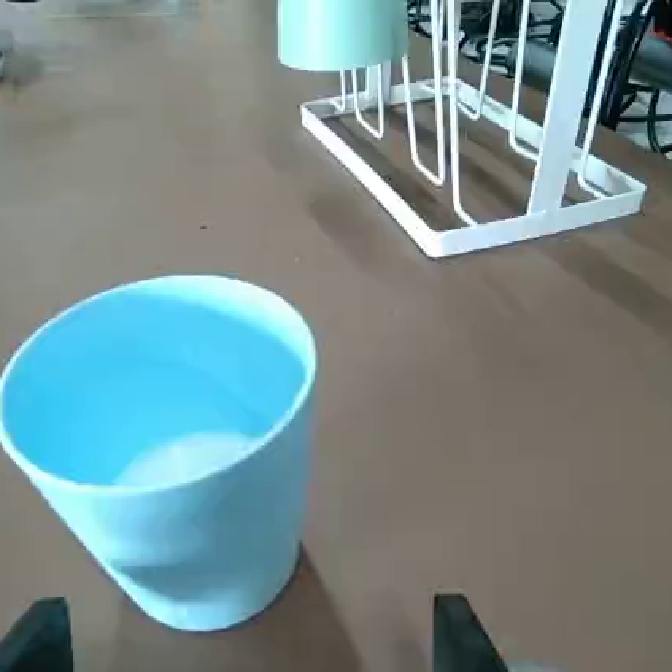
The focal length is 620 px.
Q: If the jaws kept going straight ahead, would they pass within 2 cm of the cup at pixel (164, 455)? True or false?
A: False.
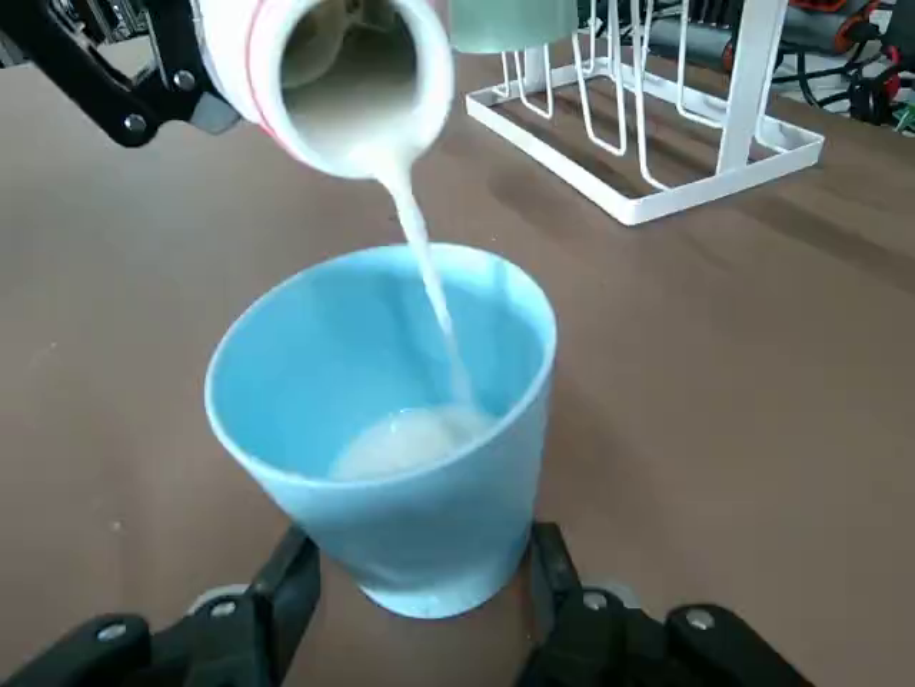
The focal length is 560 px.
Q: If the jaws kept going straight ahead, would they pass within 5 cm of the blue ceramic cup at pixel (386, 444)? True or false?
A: True.
